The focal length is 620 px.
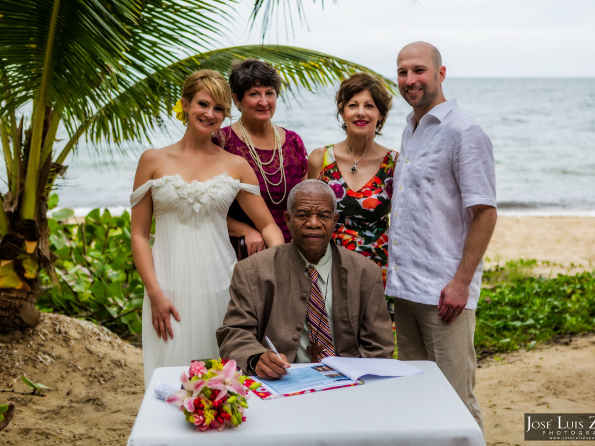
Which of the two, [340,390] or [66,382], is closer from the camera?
[340,390]

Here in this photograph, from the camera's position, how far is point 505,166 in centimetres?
2287

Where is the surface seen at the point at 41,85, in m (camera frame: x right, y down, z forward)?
(-1.35, -0.73, 3.31)

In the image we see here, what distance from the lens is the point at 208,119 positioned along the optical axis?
306cm

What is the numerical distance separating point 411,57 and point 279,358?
5.06 feet

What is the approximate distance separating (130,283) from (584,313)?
433 cm

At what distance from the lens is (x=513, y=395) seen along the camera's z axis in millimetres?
4604

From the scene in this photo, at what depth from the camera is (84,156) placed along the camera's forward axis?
75.8ft

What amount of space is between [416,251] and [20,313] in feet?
9.93

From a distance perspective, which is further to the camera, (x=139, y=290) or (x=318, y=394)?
(x=139, y=290)

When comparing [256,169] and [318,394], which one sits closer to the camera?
[318,394]

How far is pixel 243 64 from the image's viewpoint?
339 centimetres

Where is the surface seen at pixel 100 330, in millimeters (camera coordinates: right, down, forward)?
(-1641, 894, 5214)

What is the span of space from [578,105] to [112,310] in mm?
44850

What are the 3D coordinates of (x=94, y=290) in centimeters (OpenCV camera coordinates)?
(-183, 60, 562)

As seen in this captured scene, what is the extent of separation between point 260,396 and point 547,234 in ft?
32.7

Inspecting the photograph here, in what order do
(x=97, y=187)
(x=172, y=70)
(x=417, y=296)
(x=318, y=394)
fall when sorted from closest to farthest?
(x=318, y=394) < (x=417, y=296) < (x=172, y=70) < (x=97, y=187)

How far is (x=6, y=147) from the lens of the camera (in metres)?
4.29

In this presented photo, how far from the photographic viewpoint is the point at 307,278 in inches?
108

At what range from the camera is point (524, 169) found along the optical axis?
2233 cm

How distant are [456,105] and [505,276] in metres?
5.34

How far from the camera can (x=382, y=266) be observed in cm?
327

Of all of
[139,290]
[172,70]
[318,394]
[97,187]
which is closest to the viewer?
[318,394]
